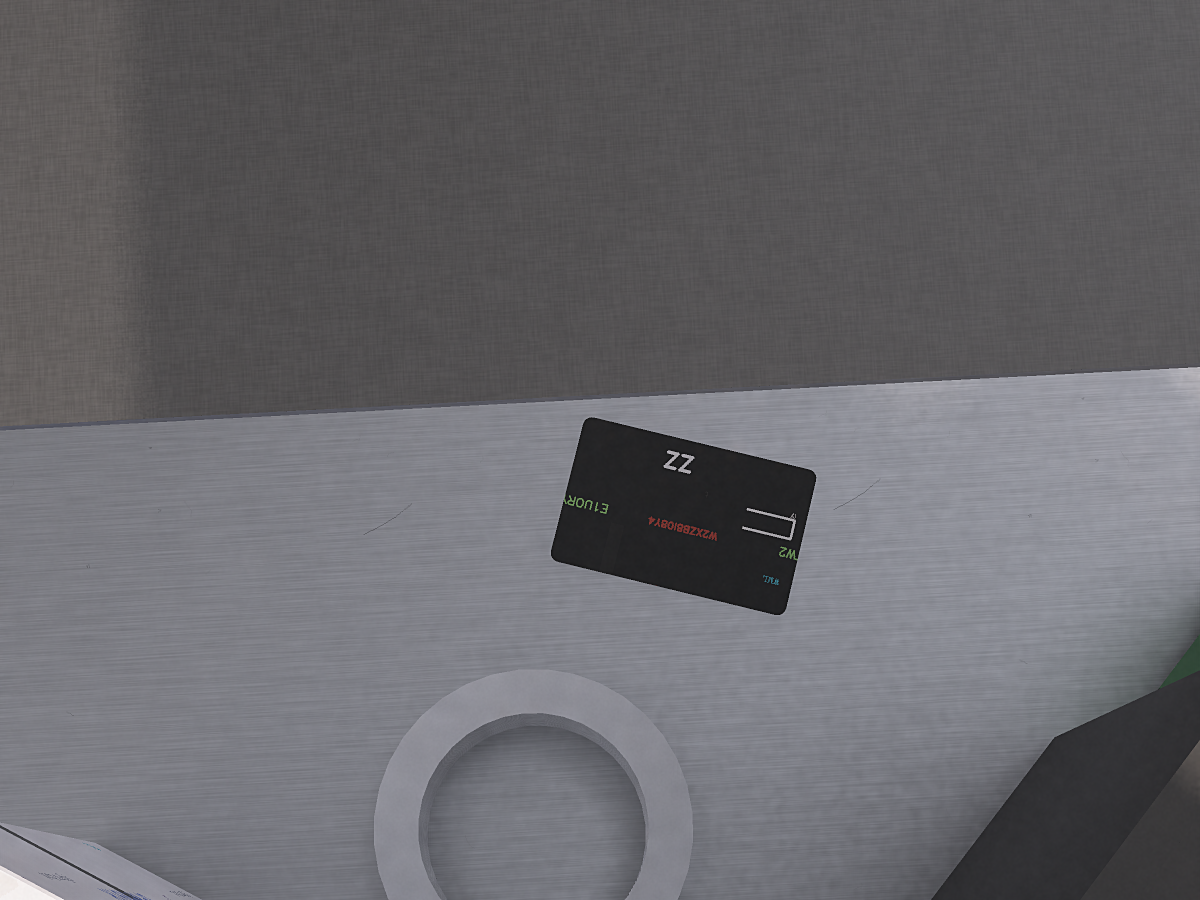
**what is distance of the card at [684, 516] to the camera
Report lengths in millimetres. No need to be exact.**
882

**how far the spot at [874, 187] from the card at [684, 516]
Report lengths in millimetres. No need to be exact.**
1004

**Please report the distance between the lens and the spot at [689, 550]. Report lengths in millimetres. No need to be exact.**
880

**Between the spot at [655, 569] and the spot at [632, 383], what's the distance, in millimetres? No need to be exact.**
942

**Using depth, how far is the spot at [689, 550] from the spot at [650, 378], in millimetres? No need to be exact.**
941

**Which object lies further away from the lens, the spot at [650, 378] or the spot at [655, 569]?**
spot at [650, 378]

**What is the direct line distance between the spot at [56, 726] and the spot at [638, 465], in millimetres? No need to be exact.**
225

